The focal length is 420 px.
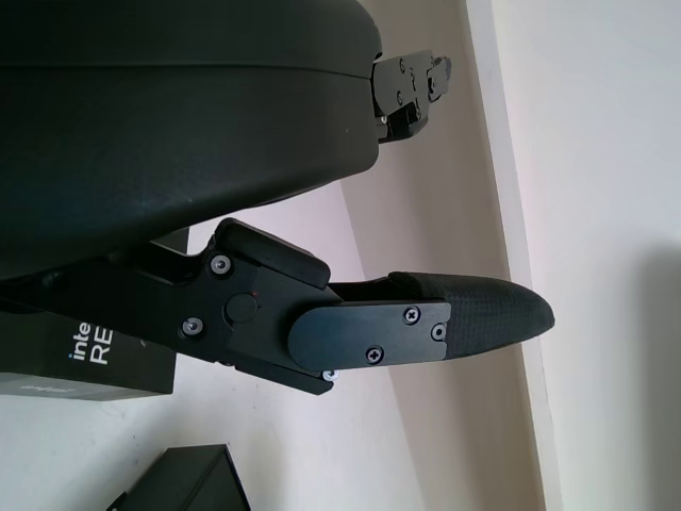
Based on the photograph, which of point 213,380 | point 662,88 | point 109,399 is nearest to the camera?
point 109,399

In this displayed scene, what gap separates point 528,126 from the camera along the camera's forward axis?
0.438 meters

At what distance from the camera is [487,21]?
0.404 m

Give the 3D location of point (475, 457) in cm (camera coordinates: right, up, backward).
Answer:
(17.9, -27.1, -54.6)

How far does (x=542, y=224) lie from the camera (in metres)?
0.464

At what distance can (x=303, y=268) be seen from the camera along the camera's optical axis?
7.7 centimetres

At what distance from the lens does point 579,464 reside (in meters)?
0.538

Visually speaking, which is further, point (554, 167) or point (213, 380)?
point (554, 167)

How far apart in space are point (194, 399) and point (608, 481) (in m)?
0.572

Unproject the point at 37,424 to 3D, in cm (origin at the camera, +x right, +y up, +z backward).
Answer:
(-11.6, -6.6, -15.9)

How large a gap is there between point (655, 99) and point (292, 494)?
50.1cm

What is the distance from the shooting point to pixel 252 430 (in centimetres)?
27.5

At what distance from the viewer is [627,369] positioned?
498 mm

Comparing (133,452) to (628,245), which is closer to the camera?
(133,452)

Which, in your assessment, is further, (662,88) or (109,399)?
(662,88)

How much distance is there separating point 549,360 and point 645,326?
11.3cm

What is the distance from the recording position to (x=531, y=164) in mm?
448

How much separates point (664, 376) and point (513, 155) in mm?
327

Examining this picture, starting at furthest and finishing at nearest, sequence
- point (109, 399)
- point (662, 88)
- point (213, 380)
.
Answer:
point (662, 88) > point (213, 380) > point (109, 399)

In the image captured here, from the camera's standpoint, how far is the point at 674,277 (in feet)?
1.523

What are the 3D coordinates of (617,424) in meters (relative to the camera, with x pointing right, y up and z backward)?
(0.348, -0.216, -0.518)

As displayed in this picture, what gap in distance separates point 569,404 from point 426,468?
203mm

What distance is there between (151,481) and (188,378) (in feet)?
0.187
